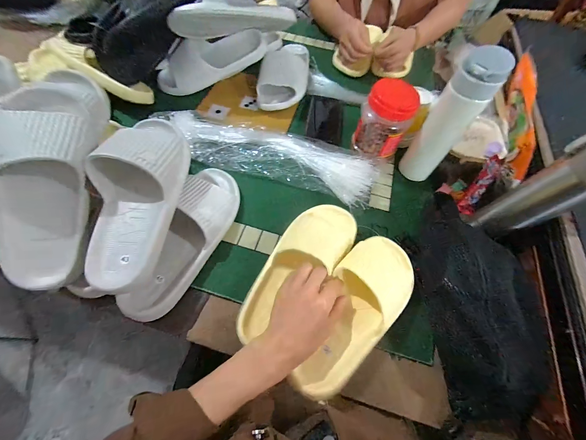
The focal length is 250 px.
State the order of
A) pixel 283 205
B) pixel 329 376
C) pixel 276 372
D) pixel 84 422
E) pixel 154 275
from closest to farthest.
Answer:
pixel 276 372 → pixel 329 376 → pixel 154 275 → pixel 283 205 → pixel 84 422

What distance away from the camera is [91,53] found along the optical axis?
1.657 ft

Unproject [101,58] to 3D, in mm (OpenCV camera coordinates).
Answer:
(-382, -321, 501)

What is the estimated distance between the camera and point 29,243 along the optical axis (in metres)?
0.327

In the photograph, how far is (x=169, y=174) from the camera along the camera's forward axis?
34.8 centimetres

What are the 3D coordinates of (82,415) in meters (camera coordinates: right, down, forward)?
(-0.724, 0.672, 0.867)

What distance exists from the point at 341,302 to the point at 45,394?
1204mm

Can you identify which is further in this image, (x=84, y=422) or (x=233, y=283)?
(x=84, y=422)

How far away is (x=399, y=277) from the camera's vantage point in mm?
376

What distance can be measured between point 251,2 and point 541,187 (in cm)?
60.5

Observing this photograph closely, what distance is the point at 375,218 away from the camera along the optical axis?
0.464 meters

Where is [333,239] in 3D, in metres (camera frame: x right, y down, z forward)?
(0.068, 0.031, 0.416)

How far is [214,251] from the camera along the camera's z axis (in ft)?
1.320

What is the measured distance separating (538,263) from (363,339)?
30.0 cm

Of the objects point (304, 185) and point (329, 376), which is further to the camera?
point (304, 185)

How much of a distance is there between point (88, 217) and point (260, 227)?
0.247 m

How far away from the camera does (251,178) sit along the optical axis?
0.479 m

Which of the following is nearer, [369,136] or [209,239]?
[209,239]

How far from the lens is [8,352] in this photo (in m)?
0.949

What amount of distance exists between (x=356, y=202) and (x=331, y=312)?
0.217 m

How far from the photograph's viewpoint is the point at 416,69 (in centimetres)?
78.7

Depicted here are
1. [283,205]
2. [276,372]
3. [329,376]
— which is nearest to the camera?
[276,372]

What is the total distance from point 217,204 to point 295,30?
0.781 meters
